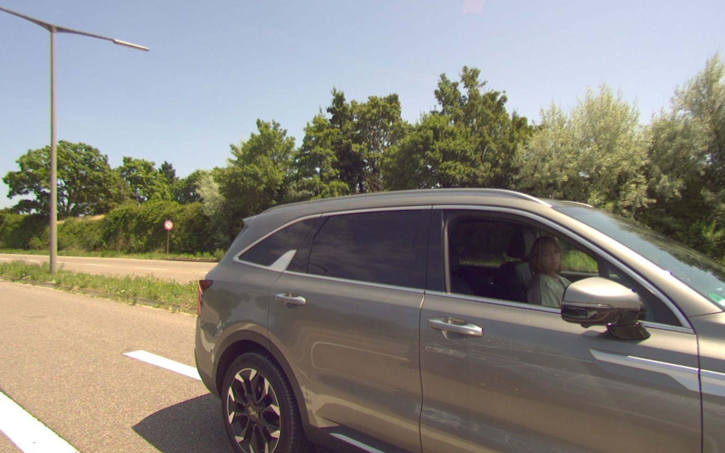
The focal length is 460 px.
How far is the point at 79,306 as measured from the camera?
10379 millimetres

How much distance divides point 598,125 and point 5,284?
24.5m

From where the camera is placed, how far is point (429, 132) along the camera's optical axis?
22.5 m

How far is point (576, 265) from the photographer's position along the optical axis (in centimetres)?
289

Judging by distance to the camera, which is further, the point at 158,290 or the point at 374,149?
the point at 374,149

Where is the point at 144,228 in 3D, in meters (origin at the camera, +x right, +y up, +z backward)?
(-18.79, -0.17, -39.82)

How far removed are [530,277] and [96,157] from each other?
218ft

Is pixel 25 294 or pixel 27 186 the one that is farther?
pixel 27 186

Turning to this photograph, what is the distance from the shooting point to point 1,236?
2565 inches

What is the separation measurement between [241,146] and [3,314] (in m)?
25.9

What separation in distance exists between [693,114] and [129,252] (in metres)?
40.4

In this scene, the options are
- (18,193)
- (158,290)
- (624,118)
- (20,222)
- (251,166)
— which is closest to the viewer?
(158,290)

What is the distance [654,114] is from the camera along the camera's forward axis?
22.5 m

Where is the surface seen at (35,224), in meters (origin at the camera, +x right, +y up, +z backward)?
(-41.31, 0.21, -58.05)

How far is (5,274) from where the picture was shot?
18.1 meters

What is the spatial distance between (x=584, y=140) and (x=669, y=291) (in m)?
20.9

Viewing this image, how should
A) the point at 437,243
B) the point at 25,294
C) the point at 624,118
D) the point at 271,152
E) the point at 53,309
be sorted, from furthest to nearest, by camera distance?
the point at 271,152 > the point at 624,118 > the point at 25,294 > the point at 53,309 > the point at 437,243

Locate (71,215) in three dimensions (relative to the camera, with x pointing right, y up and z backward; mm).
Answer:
(-36250, 1347, -57420)

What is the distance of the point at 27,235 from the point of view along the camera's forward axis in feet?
192

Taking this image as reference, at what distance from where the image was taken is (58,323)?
27.0ft

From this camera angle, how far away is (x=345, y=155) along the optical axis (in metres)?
30.2

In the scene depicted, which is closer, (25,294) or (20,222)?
(25,294)

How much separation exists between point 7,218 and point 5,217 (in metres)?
0.32
